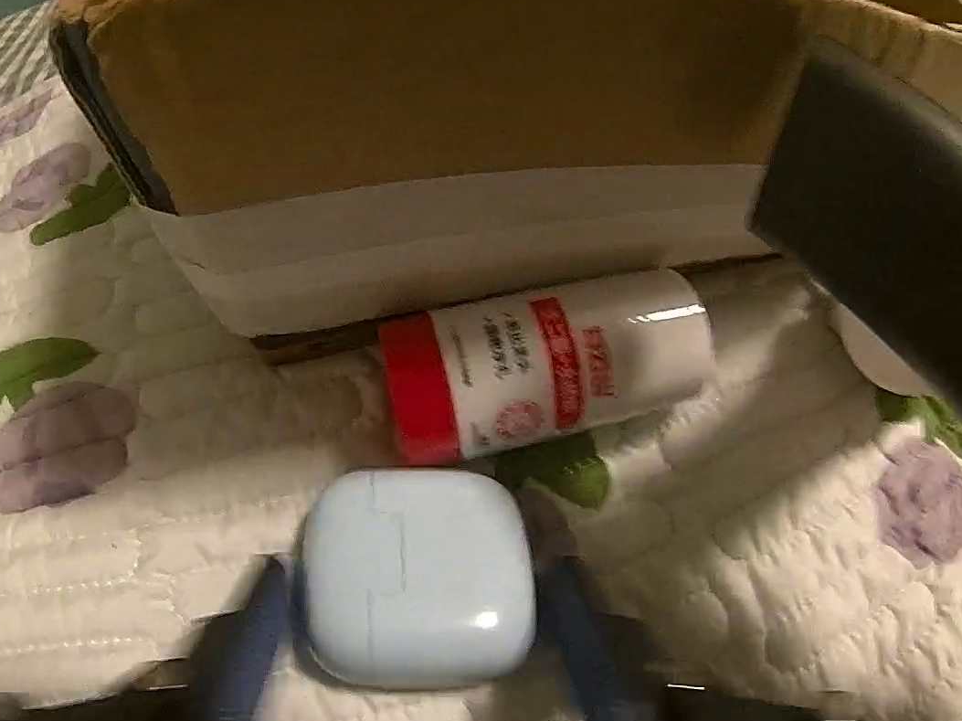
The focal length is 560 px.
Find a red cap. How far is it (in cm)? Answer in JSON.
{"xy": [426, 419], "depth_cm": 11.5}
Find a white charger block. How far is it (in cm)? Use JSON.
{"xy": [416, 564], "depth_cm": 10.7}
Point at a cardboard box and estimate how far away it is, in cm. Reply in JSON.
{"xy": [385, 57], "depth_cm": 6.0}
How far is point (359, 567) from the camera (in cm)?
10.7
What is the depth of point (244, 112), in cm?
6.4
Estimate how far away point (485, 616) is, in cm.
10.1
